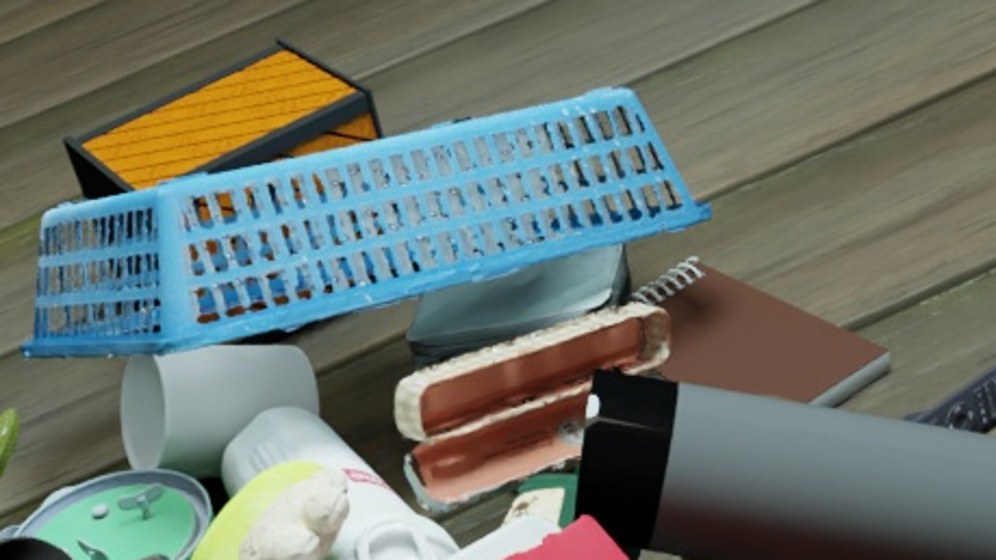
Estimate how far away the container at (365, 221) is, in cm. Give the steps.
Endpoints: (31, 304), (674, 165)
Actual size ≈ 39.3 cm
Size in the image = √((674 − 31)² + (304 − 165)²) = 658 px
Focal length ≈ 1990 px
Depth = focal length × actual size ÷ size in the image = 1990 × 39.3 ÷ 658 = 118.9 cm
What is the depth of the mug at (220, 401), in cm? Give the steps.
Endpoints: (120, 424), (318, 397)
Actual size ≈ 12.1 cm
Size in the image = √((318 − 120)² + (424 − 397)²) = 200 px
Depth = focal length × actual size ÷ size in the image = 1990 × 12.1 ÷ 200 = 120.4 cm
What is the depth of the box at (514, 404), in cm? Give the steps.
Endpoints: (396, 427), (670, 331)
Actual size ≈ 15.7 cm
Size in the image = √((670 − 396)² + (427 − 331)²) = 290 px
Depth = focal length × actual size ÷ size in the image = 1990 × 15.7 ÷ 290 = 107.7 cm
